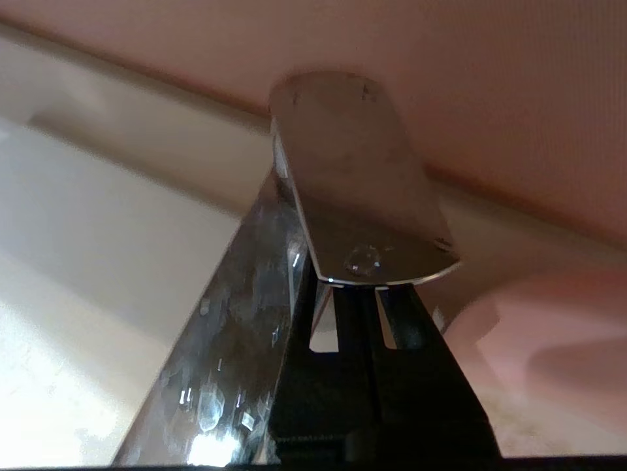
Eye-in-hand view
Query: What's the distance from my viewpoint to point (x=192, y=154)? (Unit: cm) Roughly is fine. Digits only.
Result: 29
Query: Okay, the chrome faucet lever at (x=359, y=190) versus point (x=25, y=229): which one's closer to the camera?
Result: chrome faucet lever at (x=359, y=190)
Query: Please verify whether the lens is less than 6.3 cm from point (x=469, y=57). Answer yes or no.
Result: No.
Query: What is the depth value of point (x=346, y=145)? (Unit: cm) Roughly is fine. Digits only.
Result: 13
